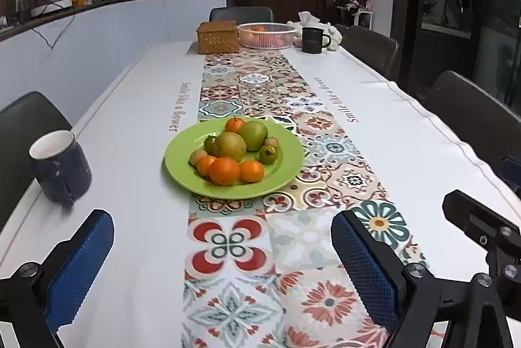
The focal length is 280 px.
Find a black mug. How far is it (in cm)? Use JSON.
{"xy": [61, 167], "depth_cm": 34.4}
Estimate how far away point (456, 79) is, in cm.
51.4
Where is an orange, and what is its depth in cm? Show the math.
Pixel: (224, 171)
Endpoints: (208, 171), (239, 171)
Apparent size = 239 − 208 = 31 px
Physical size ≈ 4.1 cm
Depth = focal length × physical size / apparent size = 280 × 4.1 / 31 = 37.0 cm
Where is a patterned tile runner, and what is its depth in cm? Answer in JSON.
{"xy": [279, 330], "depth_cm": 21.2}
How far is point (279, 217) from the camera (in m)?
0.340
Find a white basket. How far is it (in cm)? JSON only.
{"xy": [274, 37], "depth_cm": 105.1}
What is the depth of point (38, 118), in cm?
53.1
